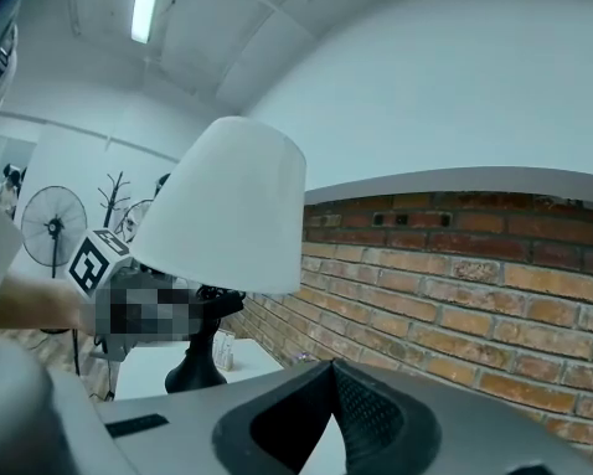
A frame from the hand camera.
From where this photo was taken, how far away is the surface at [464, 109], in centimetres? 26.3
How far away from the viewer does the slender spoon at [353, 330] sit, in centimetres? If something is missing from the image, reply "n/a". n/a
Is the surface at [484, 132] more remote from the camera than the surface at [187, 134]? (yes/no) no
